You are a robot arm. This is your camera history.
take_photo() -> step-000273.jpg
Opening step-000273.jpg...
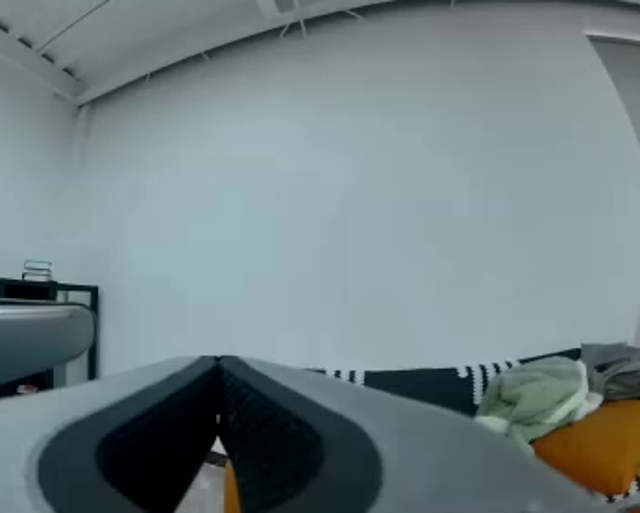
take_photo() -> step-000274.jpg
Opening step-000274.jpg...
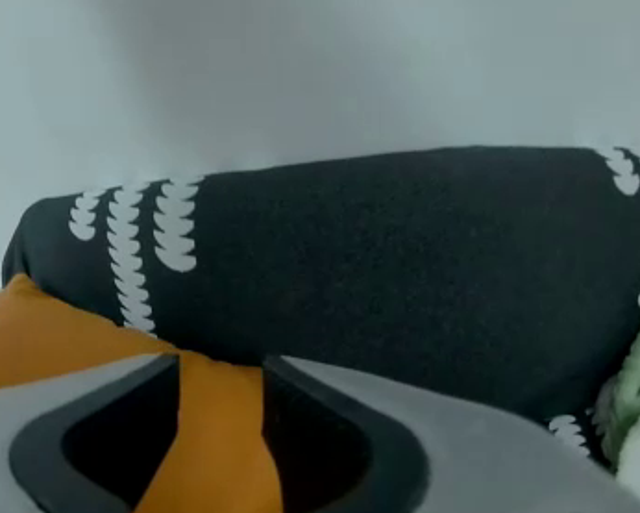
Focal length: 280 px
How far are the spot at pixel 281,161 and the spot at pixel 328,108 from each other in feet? 0.2 feet
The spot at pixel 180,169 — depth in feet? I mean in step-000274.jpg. 0.9 feet
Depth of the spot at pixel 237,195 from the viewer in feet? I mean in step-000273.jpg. 4.8 feet
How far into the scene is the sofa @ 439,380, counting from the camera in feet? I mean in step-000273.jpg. 4.1 feet
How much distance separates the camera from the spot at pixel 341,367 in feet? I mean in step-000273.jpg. 4.4 feet
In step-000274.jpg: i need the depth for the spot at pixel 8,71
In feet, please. 0.5 feet
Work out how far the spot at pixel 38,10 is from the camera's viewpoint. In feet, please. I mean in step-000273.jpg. 2.4 feet
